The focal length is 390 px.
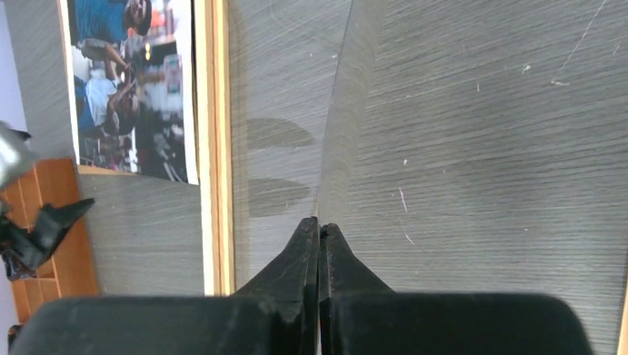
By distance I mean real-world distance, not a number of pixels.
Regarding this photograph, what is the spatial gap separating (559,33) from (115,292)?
58.7cm

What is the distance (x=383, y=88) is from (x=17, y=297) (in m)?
0.788

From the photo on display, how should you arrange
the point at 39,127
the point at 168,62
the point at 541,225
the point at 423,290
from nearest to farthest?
1. the point at 541,225
2. the point at 423,290
3. the point at 168,62
4. the point at 39,127

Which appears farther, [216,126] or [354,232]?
[216,126]

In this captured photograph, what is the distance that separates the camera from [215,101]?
0.351 m

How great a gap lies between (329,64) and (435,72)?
0.080m

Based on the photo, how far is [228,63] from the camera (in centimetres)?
34.9

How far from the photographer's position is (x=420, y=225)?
250 millimetres

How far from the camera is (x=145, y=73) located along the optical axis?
43.5 cm

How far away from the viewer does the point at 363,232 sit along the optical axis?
279 millimetres

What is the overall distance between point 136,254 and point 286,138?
30.0 centimetres

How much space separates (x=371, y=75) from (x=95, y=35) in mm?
404

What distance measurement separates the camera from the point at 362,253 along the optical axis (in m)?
0.281

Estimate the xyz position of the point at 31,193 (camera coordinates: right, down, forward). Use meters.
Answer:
(-0.435, 0.025, 0.615)

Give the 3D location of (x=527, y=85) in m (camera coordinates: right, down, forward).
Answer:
(0.112, -0.048, 0.202)

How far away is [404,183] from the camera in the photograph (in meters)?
0.254

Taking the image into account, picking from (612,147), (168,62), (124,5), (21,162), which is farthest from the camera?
(124,5)

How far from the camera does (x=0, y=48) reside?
0.759 m

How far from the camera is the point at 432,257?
24.7 cm

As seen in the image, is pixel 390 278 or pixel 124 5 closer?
pixel 390 278

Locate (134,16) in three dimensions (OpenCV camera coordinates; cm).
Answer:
(-19.5, -17.5, 43.6)

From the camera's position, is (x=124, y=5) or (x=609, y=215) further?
(x=124, y=5)

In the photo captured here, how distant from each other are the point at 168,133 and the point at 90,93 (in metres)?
0.190
